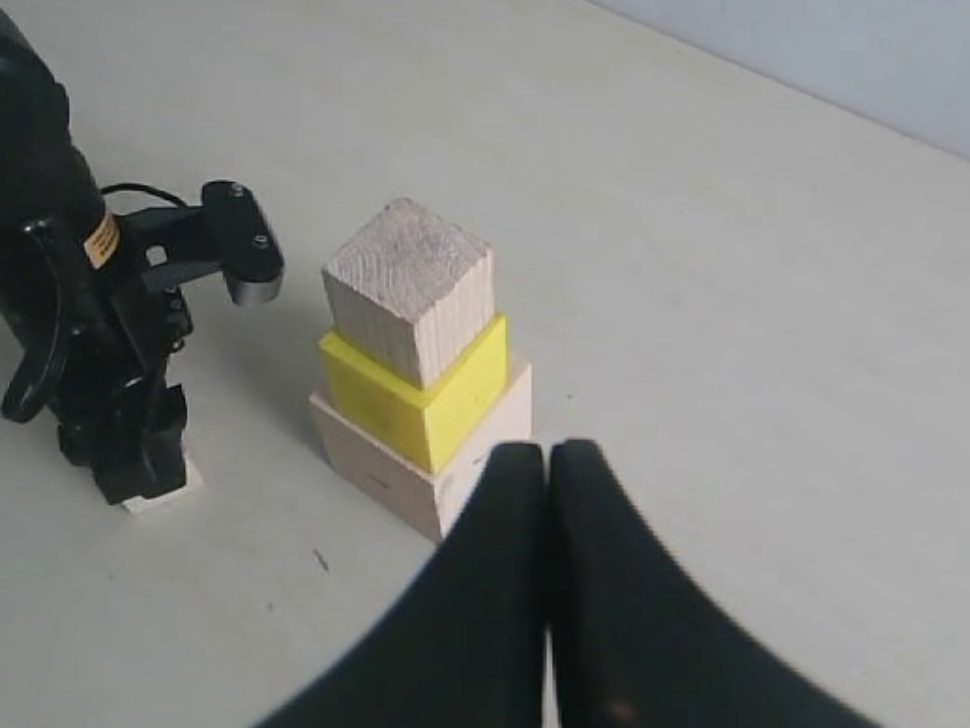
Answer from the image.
need distance the yellow cube at (427, 422) to the tan cube at (411, 294)
In centimetres, please.
6.5cm

Teleop here, how wide is the tan cube at (411, 294) so I can set the jaws, in centimetres?
6.7cm

Report the depth value at the yellow cube at (427, 422). In centimetres, please.
39.1cm

